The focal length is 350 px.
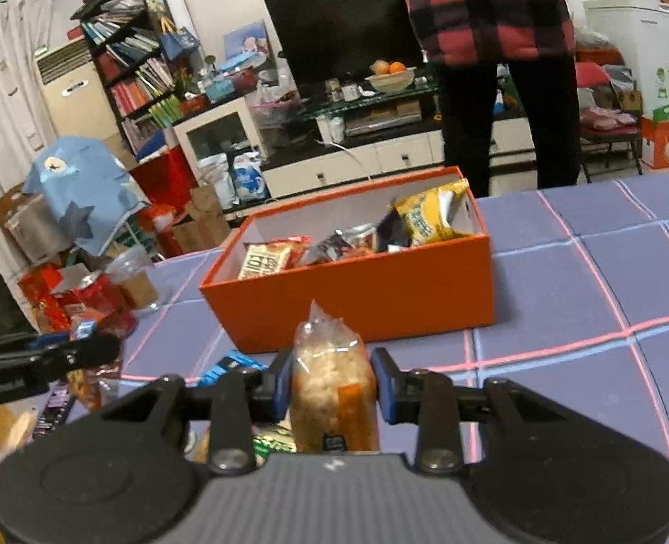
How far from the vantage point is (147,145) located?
1.914m

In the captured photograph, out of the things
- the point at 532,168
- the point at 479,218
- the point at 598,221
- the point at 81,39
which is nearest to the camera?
the point at 479,218

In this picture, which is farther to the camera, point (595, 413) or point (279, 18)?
point (279, 18)

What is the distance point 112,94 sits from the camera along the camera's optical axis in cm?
193.5

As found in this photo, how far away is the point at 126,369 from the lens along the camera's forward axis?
0.453 metres

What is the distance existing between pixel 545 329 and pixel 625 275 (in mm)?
134

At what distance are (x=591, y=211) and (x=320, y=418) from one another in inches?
19.63

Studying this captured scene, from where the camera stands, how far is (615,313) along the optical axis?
0.894ft

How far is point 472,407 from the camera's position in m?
0.083

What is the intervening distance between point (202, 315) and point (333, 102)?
54.45 inches

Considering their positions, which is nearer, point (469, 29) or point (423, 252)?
point (423, 252)

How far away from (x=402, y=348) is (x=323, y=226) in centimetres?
20.9

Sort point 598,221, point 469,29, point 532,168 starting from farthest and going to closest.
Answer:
point 532,168
point 469,29
point 598,221

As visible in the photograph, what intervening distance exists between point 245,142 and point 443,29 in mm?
1356

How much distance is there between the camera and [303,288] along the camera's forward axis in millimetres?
329

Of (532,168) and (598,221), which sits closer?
(598,221)

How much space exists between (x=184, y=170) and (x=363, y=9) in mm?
1310

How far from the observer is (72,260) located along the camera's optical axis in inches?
53.73

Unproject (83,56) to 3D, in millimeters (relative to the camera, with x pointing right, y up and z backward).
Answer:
(-1784, 1518, -1704)

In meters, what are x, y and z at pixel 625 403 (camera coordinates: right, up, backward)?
(0.233, -0.106, -0.201)

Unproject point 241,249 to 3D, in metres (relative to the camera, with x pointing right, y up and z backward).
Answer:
(-0.119, 0.029, -0.447)

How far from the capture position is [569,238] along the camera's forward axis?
1.272ft

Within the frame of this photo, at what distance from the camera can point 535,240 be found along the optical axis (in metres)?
0.405
